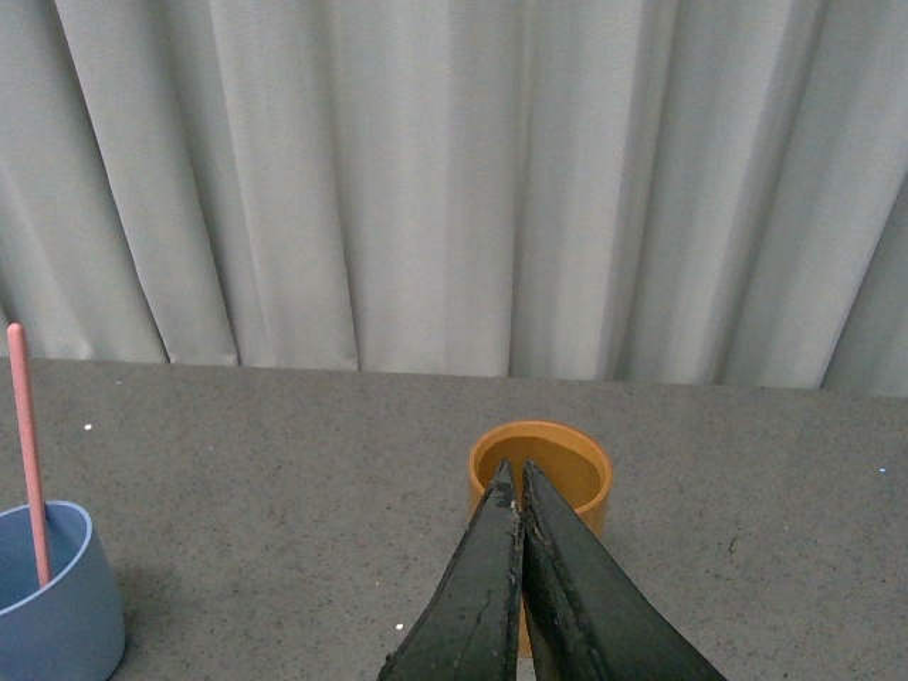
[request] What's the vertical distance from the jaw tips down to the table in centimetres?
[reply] The tips are 28.2 centimetres up.
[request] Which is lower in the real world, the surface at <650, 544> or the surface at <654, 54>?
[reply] It's the surface at <650, 544>.
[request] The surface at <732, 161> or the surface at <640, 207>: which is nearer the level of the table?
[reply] It's the surface at <640, 207>.
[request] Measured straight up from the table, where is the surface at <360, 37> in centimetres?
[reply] Its height is 33.7 centimetres.
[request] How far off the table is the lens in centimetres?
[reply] It's 35.3 centimetres up.
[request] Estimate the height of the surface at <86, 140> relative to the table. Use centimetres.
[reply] It's 25.2 centimetres up.
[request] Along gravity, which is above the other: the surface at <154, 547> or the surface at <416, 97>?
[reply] It's the surface at <416, 97>.
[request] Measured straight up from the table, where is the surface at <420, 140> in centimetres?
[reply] Its height is 25.3 centimetres.
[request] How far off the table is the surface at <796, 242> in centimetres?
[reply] It's 15.0 centimetres up.
